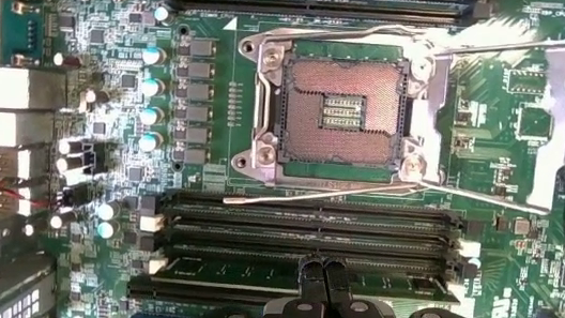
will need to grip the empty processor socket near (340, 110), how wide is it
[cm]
~5.7 centimetres

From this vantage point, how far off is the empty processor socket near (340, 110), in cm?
~20.2 centimetres

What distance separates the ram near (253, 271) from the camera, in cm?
~19.8 centimetres

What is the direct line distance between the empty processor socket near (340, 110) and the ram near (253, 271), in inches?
~3.4 inches

